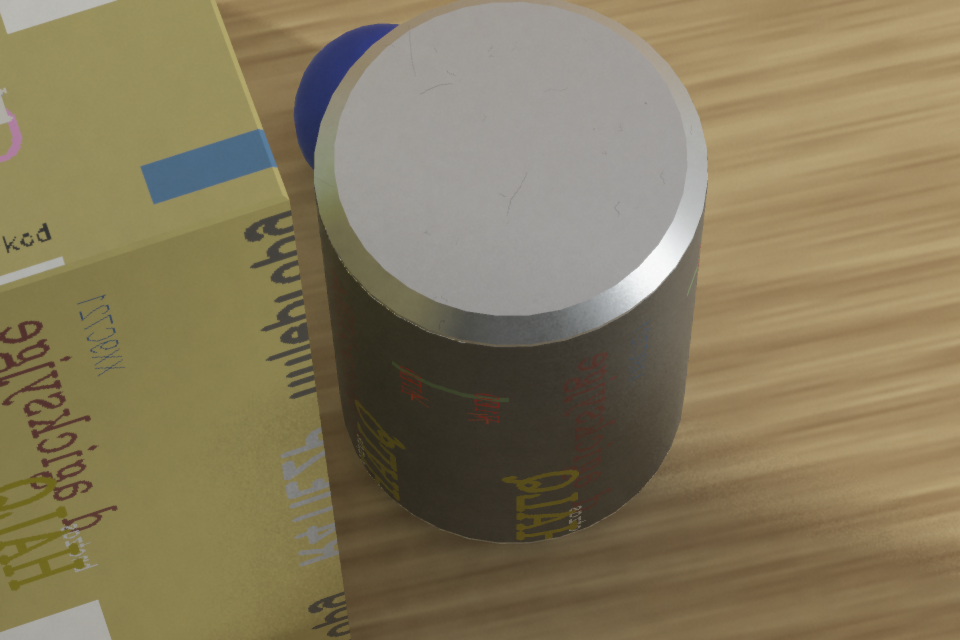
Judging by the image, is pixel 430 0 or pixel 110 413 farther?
pixel 430 0

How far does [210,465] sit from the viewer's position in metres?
0.587

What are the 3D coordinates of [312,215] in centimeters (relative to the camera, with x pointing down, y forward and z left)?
(-2.3, 74.6, 3.7)

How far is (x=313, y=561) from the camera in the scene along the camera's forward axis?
645mm

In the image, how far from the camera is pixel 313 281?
0.740 m

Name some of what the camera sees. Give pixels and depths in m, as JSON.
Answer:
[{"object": "can", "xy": [511, 263], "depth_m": 0.619}]

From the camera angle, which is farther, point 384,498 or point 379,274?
point 384,498

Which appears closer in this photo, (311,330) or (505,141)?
(505,141)

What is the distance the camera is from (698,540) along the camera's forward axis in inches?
28.08

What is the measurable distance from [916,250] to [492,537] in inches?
4.60

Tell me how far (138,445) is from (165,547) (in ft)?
0.159

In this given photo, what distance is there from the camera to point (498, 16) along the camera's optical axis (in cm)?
64.1

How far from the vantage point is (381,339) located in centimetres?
63.7

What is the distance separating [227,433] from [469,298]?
0.200 ft

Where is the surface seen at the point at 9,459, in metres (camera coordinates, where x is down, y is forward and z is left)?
(0.023, 0.556, 0.078)

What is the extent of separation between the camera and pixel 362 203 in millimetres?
624

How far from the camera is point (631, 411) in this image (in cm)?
66.6

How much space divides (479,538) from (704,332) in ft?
0.230
